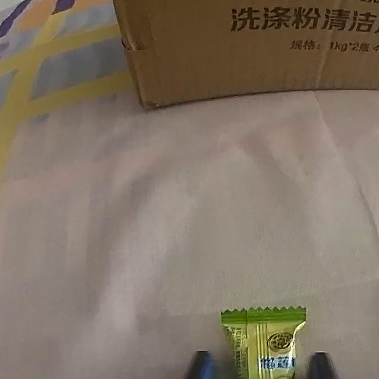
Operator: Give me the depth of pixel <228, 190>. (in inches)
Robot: 6 in
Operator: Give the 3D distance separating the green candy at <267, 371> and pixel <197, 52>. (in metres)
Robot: 0.15 m
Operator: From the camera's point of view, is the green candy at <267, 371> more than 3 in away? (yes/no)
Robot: yes
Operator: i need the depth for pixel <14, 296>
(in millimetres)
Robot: 144 mm
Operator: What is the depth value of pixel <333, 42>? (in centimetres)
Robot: 16 cm
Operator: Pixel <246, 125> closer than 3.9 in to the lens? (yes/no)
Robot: no
